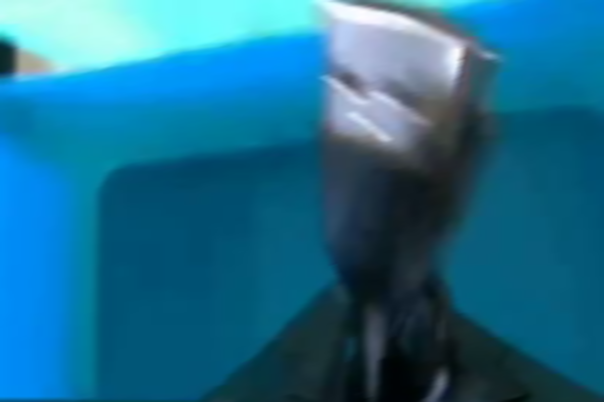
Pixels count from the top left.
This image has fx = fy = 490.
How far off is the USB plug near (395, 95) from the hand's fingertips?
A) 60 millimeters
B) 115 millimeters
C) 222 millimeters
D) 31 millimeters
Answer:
A) 60 millimeters
